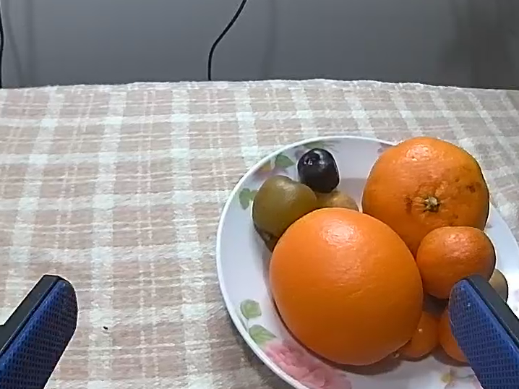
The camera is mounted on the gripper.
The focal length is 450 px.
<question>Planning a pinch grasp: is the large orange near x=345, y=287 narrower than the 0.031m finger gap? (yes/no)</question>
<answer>no</answer>
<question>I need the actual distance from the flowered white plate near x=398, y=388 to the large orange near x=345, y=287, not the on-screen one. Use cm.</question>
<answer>~6.1cm</answer>
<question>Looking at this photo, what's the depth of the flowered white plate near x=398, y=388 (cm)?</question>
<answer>~17.4cm</answer>
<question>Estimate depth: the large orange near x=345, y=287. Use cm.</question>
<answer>~16.8cm</answer>
